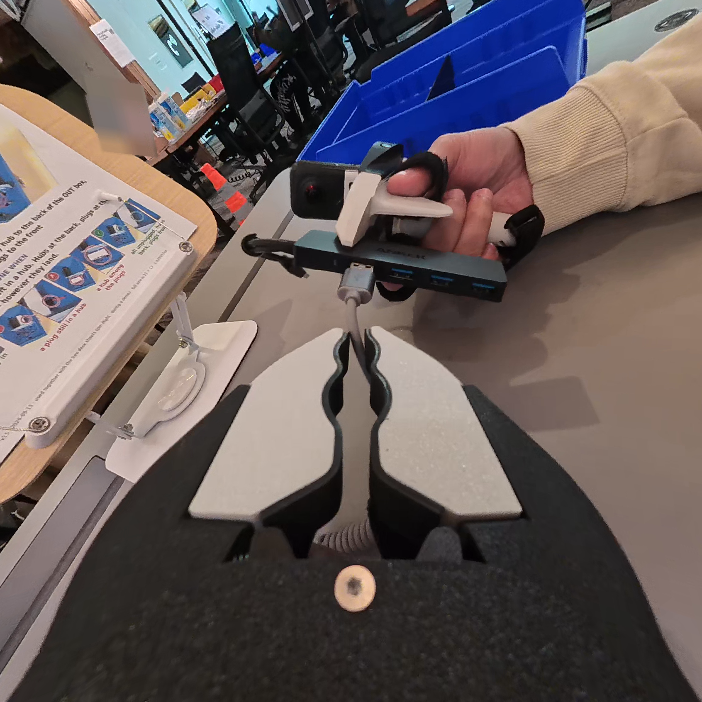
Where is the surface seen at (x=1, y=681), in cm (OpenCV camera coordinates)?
(-31.8, 30.1, 30.9)

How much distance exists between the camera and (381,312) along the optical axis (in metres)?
0.336

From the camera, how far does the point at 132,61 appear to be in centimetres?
462.1

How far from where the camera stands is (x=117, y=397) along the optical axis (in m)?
0.536

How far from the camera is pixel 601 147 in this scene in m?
0.227

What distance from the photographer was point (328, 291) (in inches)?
16.07

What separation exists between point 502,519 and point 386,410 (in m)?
0.035

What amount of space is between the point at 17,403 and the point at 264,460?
0.297 m

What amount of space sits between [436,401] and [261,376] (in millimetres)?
51

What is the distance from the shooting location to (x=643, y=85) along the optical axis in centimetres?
21.3

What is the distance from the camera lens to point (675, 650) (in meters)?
0.128

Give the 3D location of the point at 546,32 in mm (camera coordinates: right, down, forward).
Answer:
(222, -362, 380)

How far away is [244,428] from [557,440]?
187 millimetres

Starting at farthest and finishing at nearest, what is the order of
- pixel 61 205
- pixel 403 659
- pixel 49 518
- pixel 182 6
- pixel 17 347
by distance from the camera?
1. pixel 182 6
2. pixel 49 518
3. pixel 61 205
4. pixel 17 347
5. pixel 403 659

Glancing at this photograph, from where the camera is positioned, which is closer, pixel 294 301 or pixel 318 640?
pixel 318 640

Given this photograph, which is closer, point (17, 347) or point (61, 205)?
point (17, 347)

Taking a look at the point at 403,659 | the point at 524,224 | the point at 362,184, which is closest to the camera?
the point at 403,659

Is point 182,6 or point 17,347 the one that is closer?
point 17,347

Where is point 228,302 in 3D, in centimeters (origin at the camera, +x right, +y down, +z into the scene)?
(-19.2, -7.5, 53.4)

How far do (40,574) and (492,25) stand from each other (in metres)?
0.811

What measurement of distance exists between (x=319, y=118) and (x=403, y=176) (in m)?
3.973

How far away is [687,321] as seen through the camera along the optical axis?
0.631 feet

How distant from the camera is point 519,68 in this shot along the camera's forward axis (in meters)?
0.266
